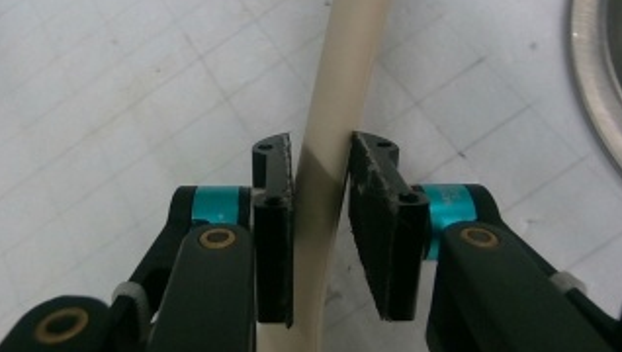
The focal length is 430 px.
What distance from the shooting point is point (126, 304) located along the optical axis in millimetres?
61

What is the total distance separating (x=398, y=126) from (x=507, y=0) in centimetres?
5.2

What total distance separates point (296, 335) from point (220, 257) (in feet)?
0.14

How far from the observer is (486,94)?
12.7cm

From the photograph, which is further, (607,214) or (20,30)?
(20,30)

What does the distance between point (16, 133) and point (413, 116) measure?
0.14m

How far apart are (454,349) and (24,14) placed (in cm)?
19.8

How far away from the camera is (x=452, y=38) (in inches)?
5.23

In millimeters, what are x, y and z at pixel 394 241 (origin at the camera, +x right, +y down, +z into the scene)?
(14, 11, 75)

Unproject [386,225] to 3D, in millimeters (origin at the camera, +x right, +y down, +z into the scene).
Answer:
(13, 9, 78)

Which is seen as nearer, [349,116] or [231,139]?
[349,116]

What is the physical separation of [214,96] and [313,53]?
0.04 metres

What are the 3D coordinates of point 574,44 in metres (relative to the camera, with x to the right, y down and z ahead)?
(0.075, -0.038, 0.125)

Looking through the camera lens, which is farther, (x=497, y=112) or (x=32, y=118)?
(x=32, y=118)

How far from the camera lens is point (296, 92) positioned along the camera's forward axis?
0.14 m

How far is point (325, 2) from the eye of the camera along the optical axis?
14.4cm

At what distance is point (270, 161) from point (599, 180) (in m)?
0.09

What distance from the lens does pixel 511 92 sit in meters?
0.13

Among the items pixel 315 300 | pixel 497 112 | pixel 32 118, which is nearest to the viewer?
pixel 315 300

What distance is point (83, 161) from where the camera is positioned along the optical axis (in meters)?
0.14

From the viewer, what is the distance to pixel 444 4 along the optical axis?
0.14 meters

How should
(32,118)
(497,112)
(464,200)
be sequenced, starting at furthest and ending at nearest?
(32,118), (497,112), (464,200)

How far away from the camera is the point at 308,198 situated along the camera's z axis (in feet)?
0.32
